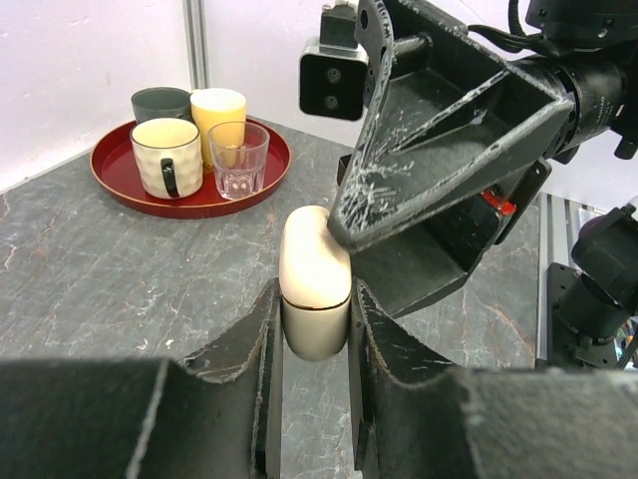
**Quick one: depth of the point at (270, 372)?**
The point at (270, 372) sits about 8.7cm away.

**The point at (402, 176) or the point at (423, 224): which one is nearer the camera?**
Closer: the point at (402, 176)

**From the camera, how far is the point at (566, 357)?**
About 42.0cm.

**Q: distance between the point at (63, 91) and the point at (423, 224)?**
I get 63.8cm.

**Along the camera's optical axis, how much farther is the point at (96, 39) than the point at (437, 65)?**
Around 45.9cm, I think.

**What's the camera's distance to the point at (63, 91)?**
Somewhere near 59.3cm.

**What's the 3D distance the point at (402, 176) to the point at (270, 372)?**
My estimate is 6.9cm.

